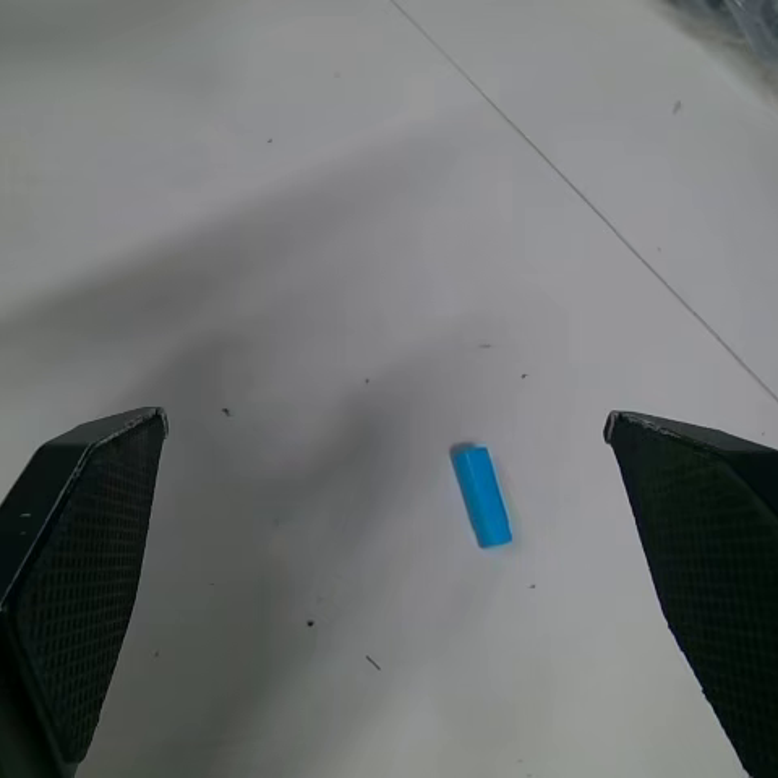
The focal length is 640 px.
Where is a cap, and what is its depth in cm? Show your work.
Location: (482, 495)
Edge pixels: (462, 500), (501, 489)
Apparent size = √((501 − 462)² + (500 − 489)²) = 41 px
True size ≈ 1.3 cm
Distance = focal length × true size / apparent size = 640 × 1.3 / 41 = 20.3 cm
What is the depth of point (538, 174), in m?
0.306
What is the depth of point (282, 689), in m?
0.163
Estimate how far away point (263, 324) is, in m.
0.221
